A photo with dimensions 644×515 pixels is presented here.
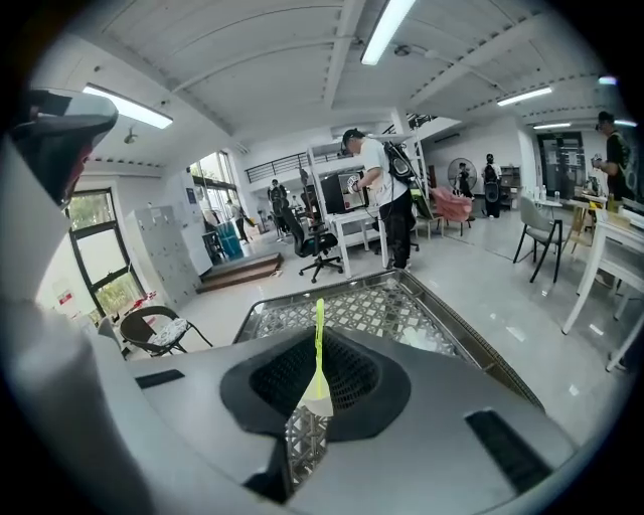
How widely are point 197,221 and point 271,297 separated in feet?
11.062

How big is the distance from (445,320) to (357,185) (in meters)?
1.320

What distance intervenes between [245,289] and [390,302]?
2.284 meters

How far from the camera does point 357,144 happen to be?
1253 millimetres

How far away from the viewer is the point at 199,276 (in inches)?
104.00

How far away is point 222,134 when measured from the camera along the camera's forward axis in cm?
197.5

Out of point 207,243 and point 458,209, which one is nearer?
point 458,209

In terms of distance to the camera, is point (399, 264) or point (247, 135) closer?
point (399, 264)

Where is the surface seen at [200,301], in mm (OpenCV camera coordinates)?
(-2076, 795, 2113)

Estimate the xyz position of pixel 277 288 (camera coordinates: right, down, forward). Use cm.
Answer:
(-62.0, 45.7, 198.8)

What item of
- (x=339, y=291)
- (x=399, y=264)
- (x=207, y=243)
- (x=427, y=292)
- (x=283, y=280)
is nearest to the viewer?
(x=427, y=292)

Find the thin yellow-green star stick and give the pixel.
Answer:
(318,314)

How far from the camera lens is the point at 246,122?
204.7cm

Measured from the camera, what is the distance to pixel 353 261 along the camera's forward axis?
86.47 inches

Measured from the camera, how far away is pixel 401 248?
4.690 ft

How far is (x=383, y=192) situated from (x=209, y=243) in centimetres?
436.4

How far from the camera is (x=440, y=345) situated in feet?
0.839

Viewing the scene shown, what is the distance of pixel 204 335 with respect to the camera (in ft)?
4.385
